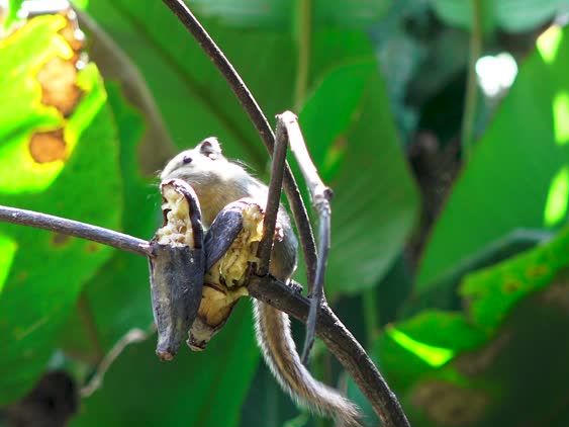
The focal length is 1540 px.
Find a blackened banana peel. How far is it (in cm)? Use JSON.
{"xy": [177, 266], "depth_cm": 86.6}
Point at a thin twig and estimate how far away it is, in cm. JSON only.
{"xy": [322, 215], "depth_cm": 73.8}
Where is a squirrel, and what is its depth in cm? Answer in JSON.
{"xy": [283, 264], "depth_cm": 104.7}
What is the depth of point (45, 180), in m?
1.399
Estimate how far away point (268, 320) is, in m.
1.035
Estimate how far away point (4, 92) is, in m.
1.330
